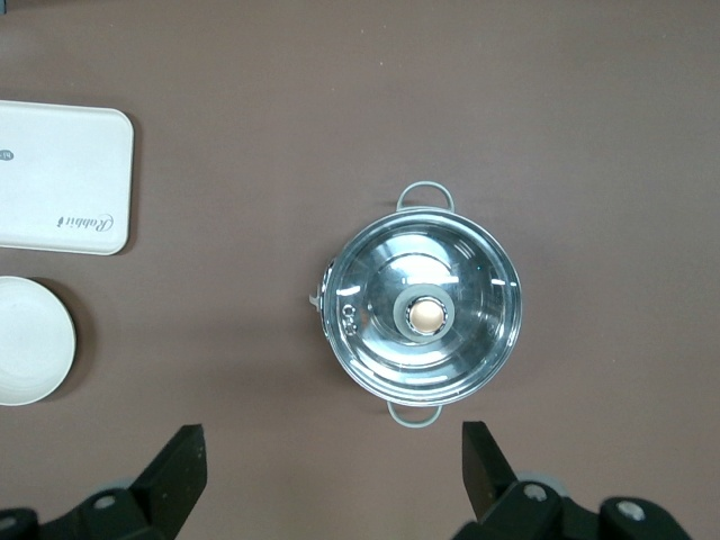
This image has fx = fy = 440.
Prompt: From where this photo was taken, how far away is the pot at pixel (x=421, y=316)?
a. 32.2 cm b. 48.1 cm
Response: b.

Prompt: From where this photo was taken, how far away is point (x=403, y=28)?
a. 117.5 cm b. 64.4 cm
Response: b.

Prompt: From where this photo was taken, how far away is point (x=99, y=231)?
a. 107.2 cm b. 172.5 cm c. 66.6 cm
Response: c.

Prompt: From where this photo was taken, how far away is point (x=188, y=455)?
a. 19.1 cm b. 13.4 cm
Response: b.

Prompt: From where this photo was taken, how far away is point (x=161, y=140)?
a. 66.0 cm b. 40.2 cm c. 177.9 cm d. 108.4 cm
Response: a.

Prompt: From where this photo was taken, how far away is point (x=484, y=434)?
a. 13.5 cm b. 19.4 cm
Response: a.

